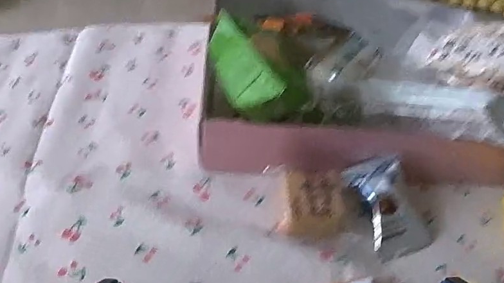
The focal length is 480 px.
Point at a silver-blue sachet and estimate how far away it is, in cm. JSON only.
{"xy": [386, 208], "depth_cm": 28.6}
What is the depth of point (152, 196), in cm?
28.8
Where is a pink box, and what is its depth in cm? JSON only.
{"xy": [350, 153], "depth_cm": 29.7}
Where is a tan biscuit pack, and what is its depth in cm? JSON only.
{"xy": [312, 201], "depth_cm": 27.3}
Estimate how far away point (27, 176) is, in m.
0.28
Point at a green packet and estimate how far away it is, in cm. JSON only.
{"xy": [251, 70], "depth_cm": 23.9}
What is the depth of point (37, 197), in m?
0.28
